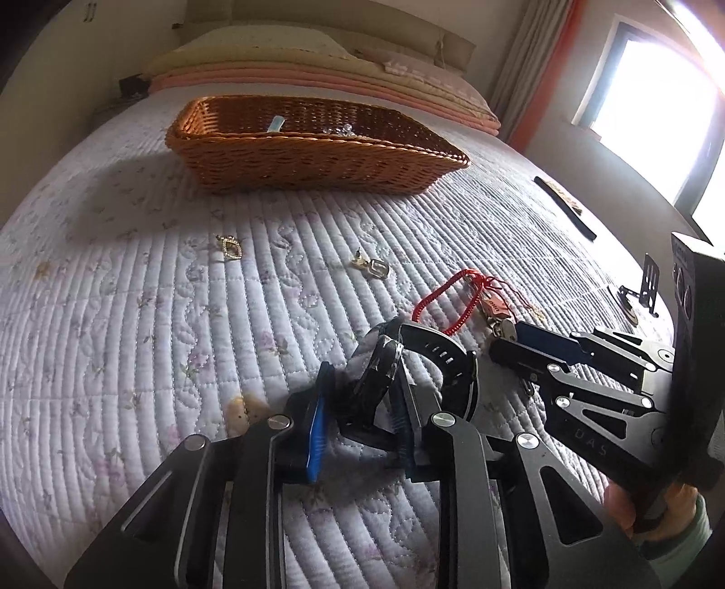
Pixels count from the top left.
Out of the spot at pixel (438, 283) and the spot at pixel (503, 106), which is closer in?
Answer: The spot at pixel (438, 283).
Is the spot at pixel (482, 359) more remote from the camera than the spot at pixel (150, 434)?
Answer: Yes.
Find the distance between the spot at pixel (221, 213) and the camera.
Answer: 19.1cm.
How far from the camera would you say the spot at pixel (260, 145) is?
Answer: 16.1cm.
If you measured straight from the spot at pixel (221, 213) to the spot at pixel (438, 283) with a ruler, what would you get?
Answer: 17.6cm.
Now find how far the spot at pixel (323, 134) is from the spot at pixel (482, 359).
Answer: 19.2cm.
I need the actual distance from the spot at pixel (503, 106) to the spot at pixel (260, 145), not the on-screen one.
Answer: 242.1cm.
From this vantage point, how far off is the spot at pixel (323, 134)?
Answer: 17.8cm.
